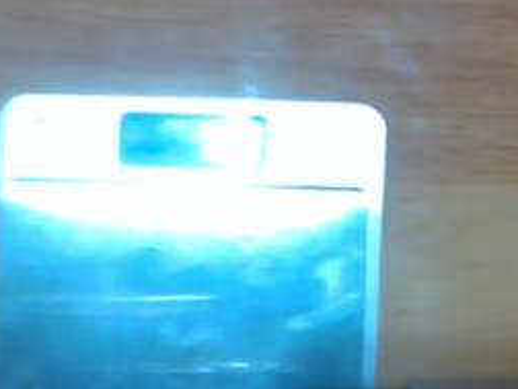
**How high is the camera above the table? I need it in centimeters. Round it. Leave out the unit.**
27

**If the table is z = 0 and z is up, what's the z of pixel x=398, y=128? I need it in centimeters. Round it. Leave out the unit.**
0

